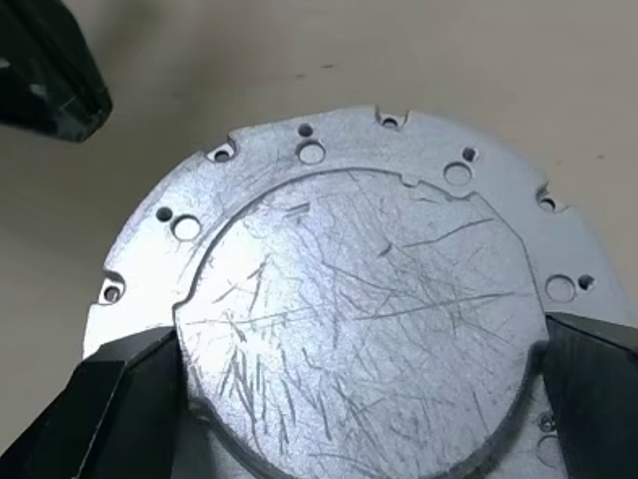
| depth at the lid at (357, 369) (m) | 0.095 |
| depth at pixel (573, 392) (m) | 0.091 |
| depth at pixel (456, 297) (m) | 0.100 |
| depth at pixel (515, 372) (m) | 0.096 |
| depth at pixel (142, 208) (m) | 0.112 |
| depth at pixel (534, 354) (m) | 0.099 |
